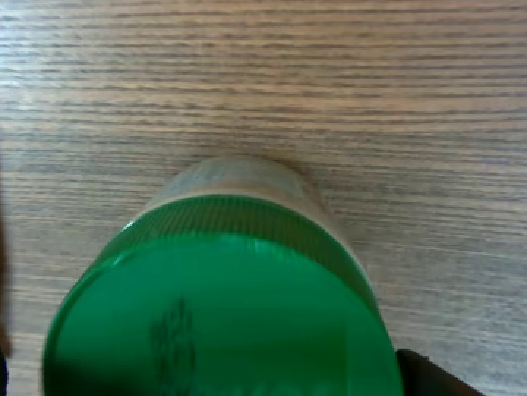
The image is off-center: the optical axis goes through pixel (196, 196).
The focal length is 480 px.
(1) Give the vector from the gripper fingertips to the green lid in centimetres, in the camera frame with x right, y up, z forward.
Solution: [0.5, 0.8, -1.5]
